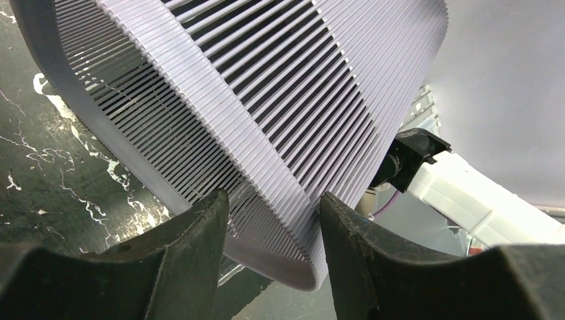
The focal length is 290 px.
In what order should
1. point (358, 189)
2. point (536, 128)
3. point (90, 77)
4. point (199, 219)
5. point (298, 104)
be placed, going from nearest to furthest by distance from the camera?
point (199, 219) → point (298, 104) → point (358, 189) → point (90, 77) → point (536, 128)

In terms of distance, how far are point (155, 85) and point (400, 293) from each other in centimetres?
32.3

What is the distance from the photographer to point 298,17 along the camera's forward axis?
15.1cm

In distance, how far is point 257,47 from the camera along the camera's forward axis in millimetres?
129

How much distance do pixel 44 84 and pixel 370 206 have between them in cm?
48.7

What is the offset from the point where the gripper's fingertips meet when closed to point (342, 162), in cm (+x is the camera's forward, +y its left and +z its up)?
(1.0, -3.8, 1.8)

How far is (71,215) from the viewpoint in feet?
0.936

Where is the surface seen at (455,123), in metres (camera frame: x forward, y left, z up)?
(0.613, -0.383, 0.084)

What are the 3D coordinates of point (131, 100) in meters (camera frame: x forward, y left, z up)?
(0.299, 0.152, 0.065)

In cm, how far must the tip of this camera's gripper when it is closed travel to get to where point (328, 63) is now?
7.8

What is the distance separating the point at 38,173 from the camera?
0.891 feet

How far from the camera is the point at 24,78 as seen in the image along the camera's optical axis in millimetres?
267

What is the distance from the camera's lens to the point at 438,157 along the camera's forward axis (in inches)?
13.94

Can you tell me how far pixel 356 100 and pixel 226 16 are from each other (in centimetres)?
8.8

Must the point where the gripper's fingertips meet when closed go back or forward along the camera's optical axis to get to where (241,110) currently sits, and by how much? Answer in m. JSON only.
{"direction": "back", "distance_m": 0.030}

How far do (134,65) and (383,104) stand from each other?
0.255m

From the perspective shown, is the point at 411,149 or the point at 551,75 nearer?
the point at 411,149

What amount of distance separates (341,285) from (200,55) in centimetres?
10.0

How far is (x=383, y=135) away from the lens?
7.55 inches

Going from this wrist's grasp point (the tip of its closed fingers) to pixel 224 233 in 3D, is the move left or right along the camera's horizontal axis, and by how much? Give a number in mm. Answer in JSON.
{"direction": "left", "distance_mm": 23}

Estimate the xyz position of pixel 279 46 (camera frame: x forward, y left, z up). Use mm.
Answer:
(137, -1, 56)

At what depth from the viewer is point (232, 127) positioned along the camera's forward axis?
0.380 ft

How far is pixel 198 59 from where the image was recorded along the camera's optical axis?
11.0 centimetres

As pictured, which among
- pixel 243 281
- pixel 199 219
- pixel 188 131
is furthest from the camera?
pixel 243 281

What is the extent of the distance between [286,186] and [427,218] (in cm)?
59.5

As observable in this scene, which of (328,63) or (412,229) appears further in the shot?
(412,229)

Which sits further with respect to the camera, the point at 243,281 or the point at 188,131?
the point at 243,281
